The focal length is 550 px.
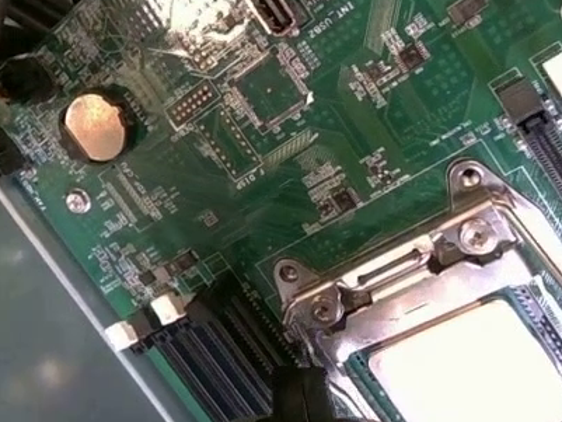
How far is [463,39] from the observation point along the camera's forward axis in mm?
128

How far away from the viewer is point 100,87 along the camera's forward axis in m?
0.158

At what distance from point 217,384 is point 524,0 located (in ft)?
0.460

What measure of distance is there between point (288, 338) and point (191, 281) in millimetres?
35

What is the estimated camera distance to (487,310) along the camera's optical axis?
14.4cm

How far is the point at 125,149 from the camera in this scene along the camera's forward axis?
0.158 metres

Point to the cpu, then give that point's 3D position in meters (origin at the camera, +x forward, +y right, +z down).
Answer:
(480, 372), at (0.151, 0.052, 0.042)

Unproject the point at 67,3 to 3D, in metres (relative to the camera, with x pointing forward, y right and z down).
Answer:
(0.169, -0.068, -0.066)

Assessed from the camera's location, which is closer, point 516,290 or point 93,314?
point 516,290

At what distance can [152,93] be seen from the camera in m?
0.154

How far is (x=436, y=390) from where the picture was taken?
0.511ft

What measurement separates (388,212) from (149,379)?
0.100 metres

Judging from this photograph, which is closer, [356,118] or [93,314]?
[356,118]

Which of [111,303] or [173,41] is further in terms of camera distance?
[111,303]

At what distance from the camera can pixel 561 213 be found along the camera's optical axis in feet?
0.445

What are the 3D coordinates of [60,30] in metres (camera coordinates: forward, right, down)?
(0.154, -0.064, -0.053)

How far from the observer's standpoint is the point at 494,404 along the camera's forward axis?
15.3cm
